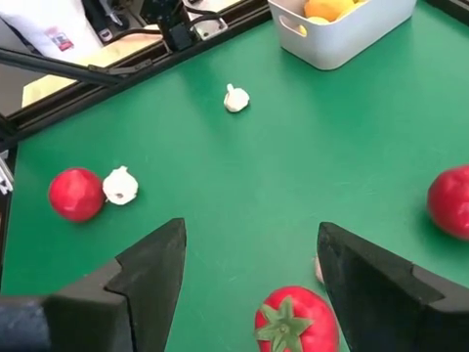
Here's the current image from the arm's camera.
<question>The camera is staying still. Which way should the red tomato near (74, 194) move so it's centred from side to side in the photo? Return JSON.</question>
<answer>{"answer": "right"}</answer>
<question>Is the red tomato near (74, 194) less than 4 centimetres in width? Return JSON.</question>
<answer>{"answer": false}</answer>
